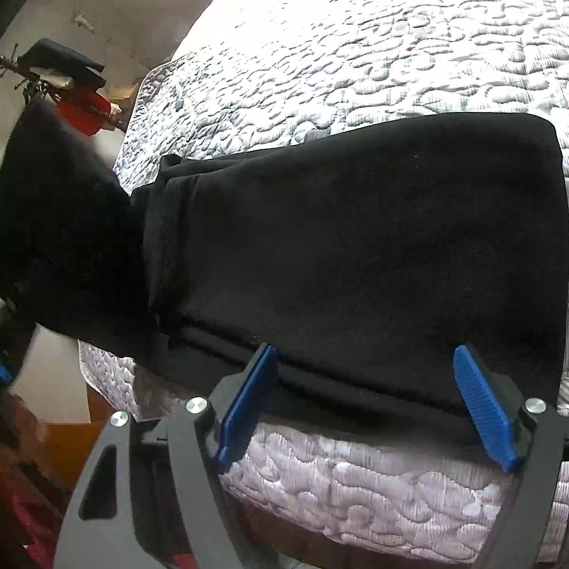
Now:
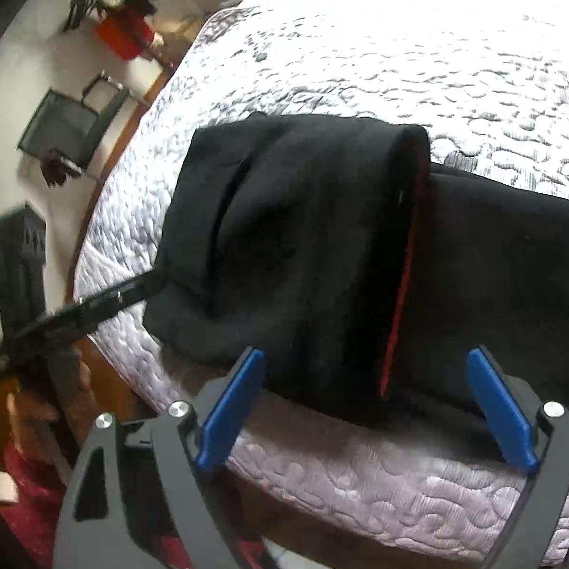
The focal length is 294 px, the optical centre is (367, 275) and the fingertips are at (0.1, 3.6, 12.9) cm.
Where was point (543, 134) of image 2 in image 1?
[396, 77]
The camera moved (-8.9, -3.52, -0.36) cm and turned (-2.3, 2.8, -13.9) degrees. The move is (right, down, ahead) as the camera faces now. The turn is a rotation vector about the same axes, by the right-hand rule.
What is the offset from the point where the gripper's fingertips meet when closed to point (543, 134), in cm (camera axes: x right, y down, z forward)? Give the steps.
Match in image 1: (396, 77)
Lens distortion: too large to triangulate
Estimated depth ≈ 18.0 cm
Right of the camera ≈ 13.7 cm
Down from the camera ≈ -11.0 cm
From the fingertips = (right, down, depth) − fingertips = (13.7, -11.0, 18.0) − (0.1, 3.6, 12.9) = (13.6, -14.6, 5.1) cm
Between the fingers? no
